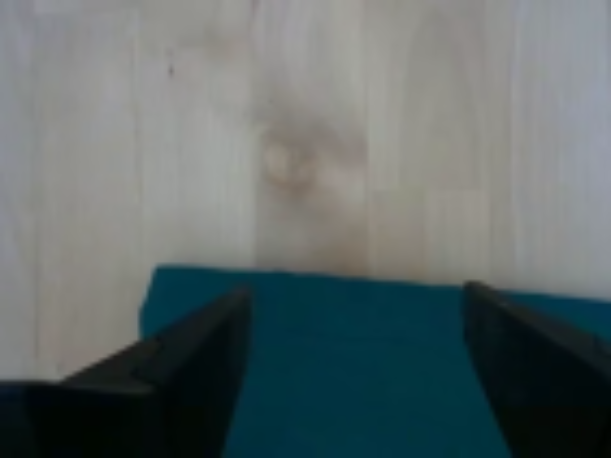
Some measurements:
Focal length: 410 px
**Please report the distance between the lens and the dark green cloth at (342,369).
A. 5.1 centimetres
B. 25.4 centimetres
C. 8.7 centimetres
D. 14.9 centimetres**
D

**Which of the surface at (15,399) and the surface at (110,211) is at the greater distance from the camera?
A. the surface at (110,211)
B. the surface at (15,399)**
A

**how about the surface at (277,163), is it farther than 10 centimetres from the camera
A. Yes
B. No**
A

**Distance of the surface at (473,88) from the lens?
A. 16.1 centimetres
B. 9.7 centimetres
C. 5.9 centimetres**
A

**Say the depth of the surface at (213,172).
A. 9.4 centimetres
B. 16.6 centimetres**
B

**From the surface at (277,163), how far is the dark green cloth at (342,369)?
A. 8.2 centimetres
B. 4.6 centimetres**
A

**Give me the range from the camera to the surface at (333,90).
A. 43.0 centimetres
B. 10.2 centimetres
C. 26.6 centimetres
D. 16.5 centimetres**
D

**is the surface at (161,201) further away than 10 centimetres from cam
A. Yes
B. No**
A

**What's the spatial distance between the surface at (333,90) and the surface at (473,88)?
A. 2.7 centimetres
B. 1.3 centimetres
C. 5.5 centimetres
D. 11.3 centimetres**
C

